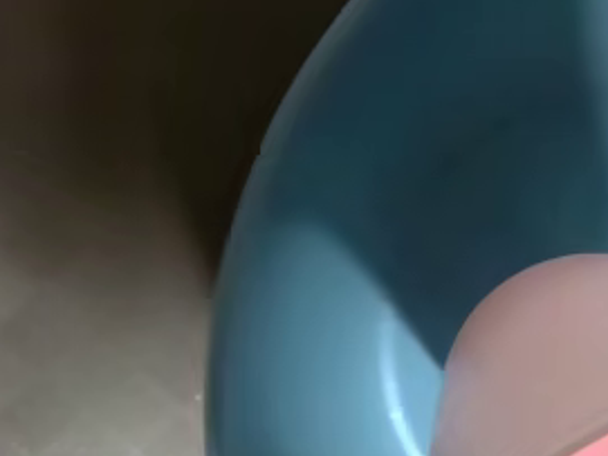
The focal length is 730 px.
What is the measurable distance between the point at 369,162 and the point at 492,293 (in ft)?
0.127

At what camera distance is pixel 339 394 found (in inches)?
5.99

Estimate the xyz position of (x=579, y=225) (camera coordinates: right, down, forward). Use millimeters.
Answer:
(67, -1, 171)

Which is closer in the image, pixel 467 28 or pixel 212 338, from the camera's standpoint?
pixel 212 338

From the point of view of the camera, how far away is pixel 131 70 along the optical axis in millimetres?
150

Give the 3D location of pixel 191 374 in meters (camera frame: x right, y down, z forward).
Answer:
(-0.023, 0.031, 0.158)

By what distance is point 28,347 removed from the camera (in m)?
0.150

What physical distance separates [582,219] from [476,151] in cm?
3.4

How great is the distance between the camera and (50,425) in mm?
153

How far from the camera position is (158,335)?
156 millimetres

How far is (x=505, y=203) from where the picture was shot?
166 millimetres

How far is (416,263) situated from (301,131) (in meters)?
0.060

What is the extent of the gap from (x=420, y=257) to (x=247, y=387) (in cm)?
5.7

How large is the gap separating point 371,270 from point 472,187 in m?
0.031

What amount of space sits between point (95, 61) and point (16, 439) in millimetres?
76

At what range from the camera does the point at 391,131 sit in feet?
0.492

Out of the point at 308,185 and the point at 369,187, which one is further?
the point at 369,187

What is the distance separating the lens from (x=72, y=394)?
15.3 cm

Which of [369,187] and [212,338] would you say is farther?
[369,187]

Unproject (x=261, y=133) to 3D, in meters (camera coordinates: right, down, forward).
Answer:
(-0.008, -0.019, 0.157)

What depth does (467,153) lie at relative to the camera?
16.2 centimetres
